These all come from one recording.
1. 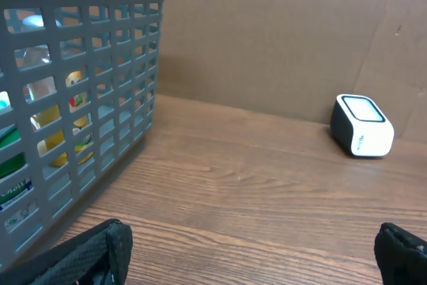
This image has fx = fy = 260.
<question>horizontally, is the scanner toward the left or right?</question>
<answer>right</answer>
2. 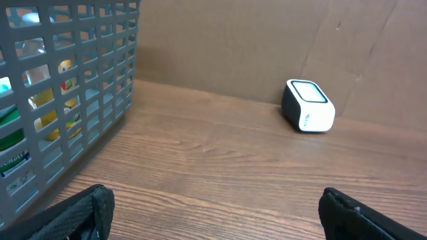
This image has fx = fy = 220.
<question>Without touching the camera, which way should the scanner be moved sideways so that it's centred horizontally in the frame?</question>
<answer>left</answer>
